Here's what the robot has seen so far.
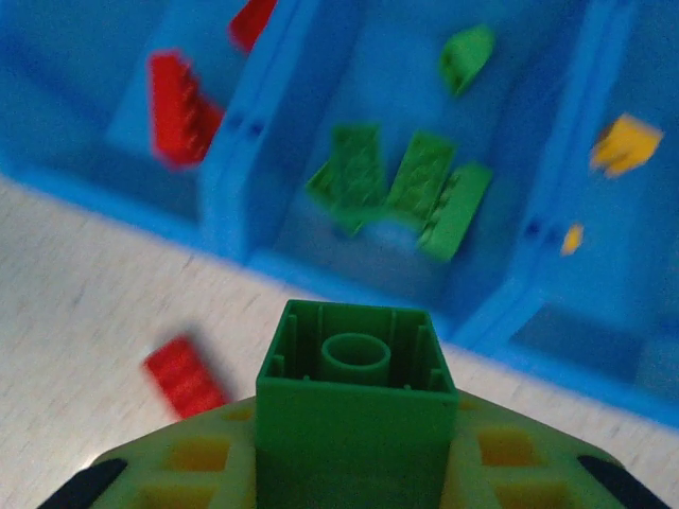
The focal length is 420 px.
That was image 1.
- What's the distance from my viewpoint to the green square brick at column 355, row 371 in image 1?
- 7.3 cm
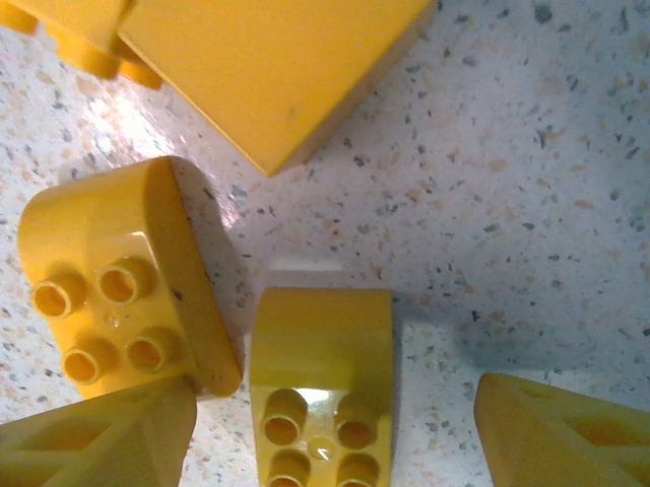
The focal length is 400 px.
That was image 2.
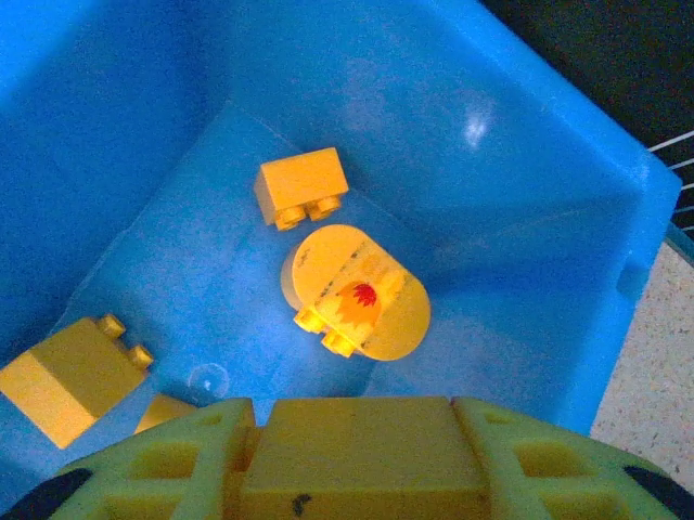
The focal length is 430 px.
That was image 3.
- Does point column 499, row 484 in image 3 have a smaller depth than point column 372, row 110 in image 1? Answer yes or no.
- Yes
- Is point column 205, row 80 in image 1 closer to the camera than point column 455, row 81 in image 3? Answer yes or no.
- No
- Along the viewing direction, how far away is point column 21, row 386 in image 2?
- 11.8 cm
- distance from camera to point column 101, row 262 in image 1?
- 30.4 cm
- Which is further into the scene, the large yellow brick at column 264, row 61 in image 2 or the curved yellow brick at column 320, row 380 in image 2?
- The curved yellow brick
